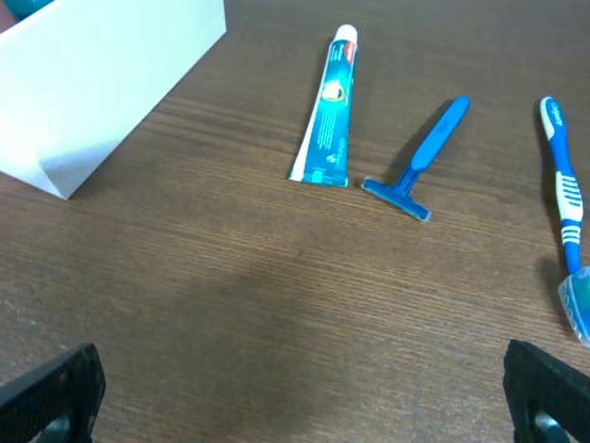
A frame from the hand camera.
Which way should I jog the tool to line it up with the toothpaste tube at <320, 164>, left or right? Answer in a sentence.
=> With the gripper as reference, the toothpaste tube at <320, 164> sits to the right.
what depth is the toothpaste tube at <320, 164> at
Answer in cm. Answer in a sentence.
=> In camera coordinates, the toothpaste tube at <320, 164> has a depth of 24.2 cm.
